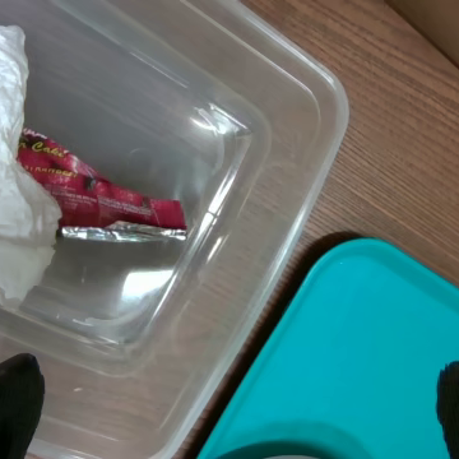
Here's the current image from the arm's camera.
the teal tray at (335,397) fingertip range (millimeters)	247
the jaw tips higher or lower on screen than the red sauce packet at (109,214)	lower
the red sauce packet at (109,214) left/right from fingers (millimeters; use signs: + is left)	70
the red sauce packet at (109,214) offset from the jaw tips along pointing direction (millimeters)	130
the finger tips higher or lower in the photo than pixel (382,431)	higher
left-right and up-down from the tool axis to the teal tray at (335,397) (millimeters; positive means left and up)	(-72, -179)
